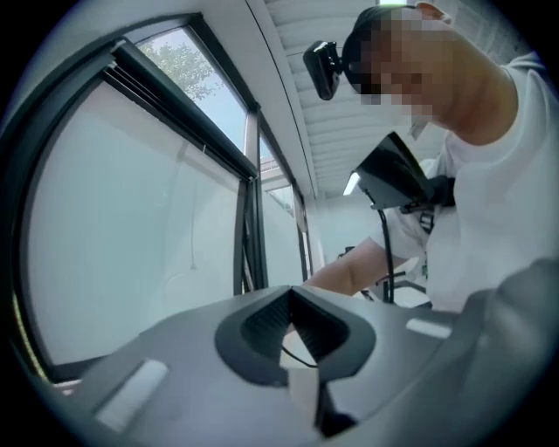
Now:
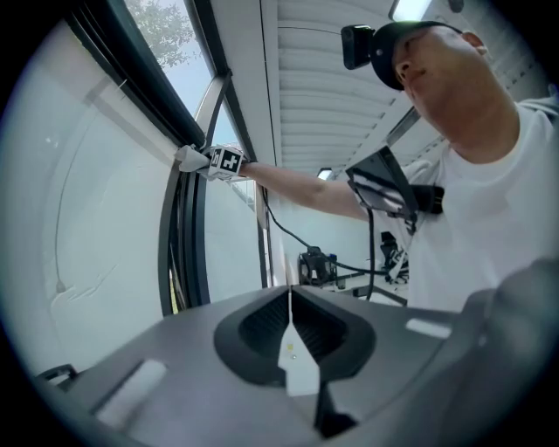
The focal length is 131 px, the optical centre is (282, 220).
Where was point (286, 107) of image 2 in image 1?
[310, 122]
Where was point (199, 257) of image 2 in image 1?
[262, 252]
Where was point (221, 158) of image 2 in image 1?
moved
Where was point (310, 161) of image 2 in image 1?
[339, 164]
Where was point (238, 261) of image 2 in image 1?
[283, 259]
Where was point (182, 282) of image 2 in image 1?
[252, 268]
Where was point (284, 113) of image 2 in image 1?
[309, 127]
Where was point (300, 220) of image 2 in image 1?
[337, 221]
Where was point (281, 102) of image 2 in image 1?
[305, 119]
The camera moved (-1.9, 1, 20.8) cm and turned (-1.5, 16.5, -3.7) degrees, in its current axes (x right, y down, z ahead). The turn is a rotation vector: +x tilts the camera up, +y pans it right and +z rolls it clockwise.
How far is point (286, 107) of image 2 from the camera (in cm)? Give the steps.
Match in image 1: (310, 122)
Lens distortion: too large to triangulate
Depth: about 111.6 cm
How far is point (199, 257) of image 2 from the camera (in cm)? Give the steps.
Match in image 1: (262, 252)
Lens distortion: too large to triangulate
Depth: about 36.2 cm
